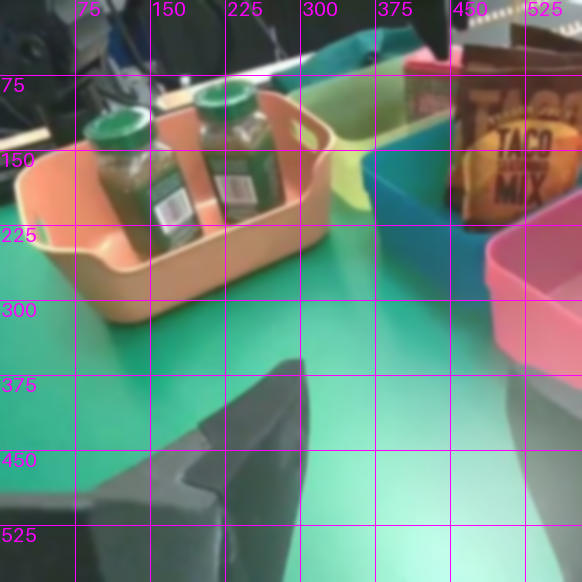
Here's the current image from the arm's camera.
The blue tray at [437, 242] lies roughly 8.8 inches from the fingertips.
